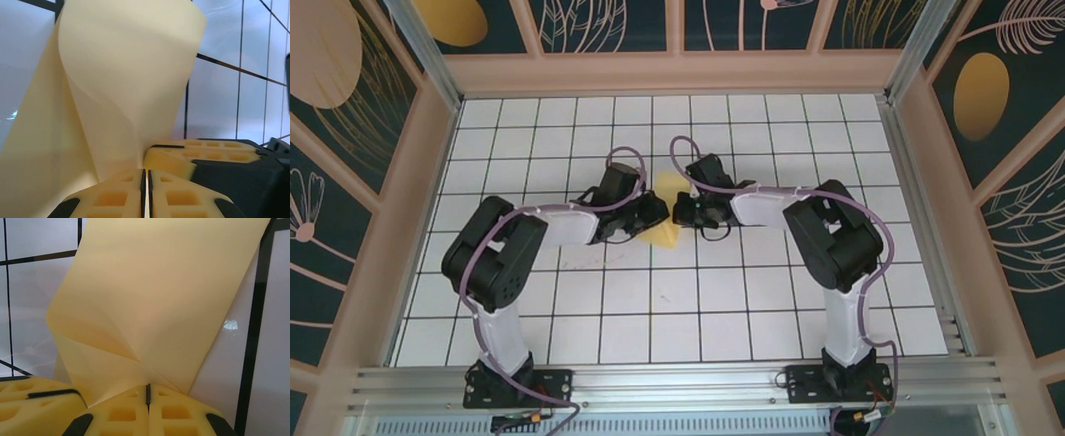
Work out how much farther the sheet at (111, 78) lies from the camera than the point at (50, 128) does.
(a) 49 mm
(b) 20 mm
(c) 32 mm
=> (b)
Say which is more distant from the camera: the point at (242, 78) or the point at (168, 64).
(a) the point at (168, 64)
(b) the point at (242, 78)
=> (b)
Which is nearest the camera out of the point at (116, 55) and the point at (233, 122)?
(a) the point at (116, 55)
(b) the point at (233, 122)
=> (a)
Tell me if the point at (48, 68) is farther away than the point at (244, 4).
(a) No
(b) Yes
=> (a)
